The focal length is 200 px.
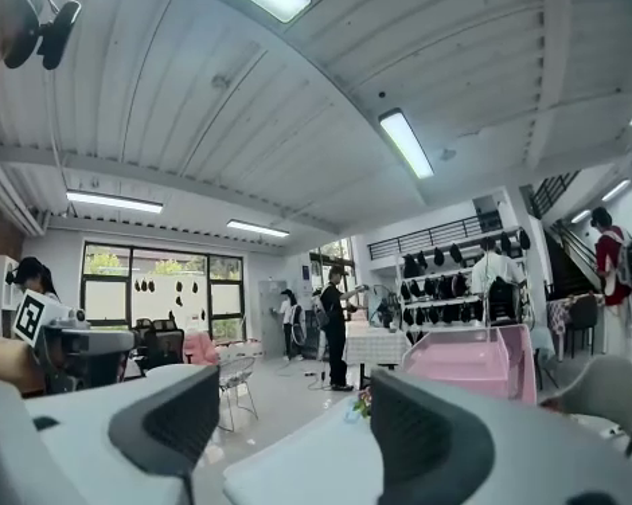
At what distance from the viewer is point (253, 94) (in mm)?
1434

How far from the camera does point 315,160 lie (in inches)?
94.83

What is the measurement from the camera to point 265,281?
499.7 cm

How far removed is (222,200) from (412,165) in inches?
94.14

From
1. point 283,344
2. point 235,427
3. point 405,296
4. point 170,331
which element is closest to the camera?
point 235,427

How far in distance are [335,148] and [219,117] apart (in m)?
1.256

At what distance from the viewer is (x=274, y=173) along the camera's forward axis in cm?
255.7

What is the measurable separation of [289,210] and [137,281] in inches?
130.84

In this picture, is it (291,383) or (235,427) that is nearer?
(235,427)

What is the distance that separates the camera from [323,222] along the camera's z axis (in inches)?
167.20

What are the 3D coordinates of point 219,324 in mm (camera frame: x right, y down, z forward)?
(-2225, 1656, 4219)

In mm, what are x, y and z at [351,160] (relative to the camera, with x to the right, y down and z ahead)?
(453, -1152, 2468)

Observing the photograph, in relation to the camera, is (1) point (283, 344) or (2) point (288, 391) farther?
(1) point (283, 344)

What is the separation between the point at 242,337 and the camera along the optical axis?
14.921 ft

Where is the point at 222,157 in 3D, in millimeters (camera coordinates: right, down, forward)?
(-1029, -1096, 2080)

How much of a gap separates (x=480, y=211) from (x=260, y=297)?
9244 millimetres

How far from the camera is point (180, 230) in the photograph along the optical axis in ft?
12.003

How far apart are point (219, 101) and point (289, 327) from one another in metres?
4.086

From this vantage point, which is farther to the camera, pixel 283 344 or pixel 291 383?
pixel 283 344

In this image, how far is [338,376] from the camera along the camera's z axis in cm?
250.4

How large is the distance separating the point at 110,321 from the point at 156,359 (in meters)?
1.942

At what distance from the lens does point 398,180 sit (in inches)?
117.34

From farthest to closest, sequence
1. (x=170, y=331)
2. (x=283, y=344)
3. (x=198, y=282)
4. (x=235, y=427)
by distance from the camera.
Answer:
(x=283, y=344), (x=198, y=282), (x=170, y=331), (x=235, y=427)
